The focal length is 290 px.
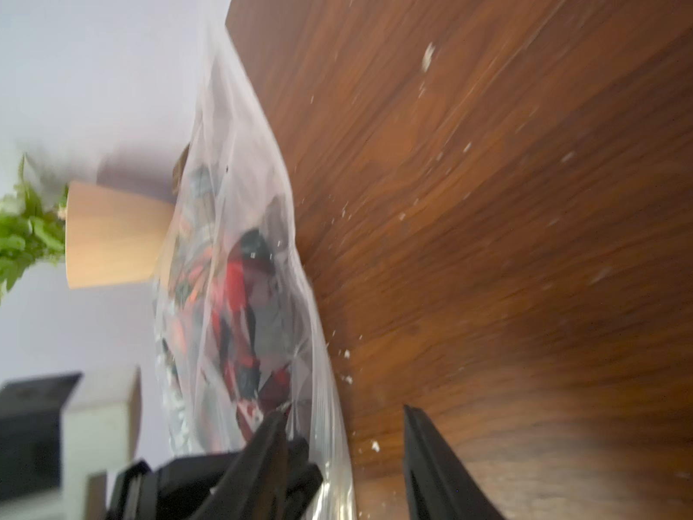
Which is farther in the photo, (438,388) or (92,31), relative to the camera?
(92,31)

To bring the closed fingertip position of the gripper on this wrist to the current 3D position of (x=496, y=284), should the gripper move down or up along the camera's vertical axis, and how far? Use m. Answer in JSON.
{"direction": "up", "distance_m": 0.041}

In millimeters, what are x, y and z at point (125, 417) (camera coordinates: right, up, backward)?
(-91, -60, -111)

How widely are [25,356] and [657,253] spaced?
90.7 cm

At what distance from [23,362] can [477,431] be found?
84.1 centimetres

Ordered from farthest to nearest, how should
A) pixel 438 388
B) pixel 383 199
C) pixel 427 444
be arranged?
pixel 383 199, pixel 438 388, pixel 427 444

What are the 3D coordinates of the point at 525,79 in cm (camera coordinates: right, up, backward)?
(7.7, 7.3, -13.5)

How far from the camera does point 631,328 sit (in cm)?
10.7

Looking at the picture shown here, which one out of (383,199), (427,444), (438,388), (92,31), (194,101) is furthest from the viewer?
(194,101)

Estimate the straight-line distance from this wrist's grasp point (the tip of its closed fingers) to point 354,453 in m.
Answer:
0.112

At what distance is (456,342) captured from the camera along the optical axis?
0.487 ft

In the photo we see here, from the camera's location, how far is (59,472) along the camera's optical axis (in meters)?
0.101

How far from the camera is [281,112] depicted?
0.905ft

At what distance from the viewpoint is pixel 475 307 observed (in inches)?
5.66

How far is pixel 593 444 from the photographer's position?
0.110 m

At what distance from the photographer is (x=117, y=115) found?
1.478 ft

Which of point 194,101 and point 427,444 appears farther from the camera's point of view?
point 194,101

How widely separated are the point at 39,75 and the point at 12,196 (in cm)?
24.9

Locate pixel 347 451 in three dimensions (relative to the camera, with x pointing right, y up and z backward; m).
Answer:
(0.000, -0.116, -0.190)

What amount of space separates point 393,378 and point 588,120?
0.140 meters

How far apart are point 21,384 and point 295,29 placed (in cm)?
30.5

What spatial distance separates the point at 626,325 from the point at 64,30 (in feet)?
1.965

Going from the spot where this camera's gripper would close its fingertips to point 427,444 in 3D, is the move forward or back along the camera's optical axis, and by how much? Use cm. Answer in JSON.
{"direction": "back", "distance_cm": 2.1}

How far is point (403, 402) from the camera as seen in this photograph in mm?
166

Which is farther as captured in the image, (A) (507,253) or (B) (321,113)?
(B) (321,113)

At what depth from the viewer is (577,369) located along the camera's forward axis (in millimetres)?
116

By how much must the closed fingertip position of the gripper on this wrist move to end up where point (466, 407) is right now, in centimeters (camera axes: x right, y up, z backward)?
(5.9, -1.3, -4.7)
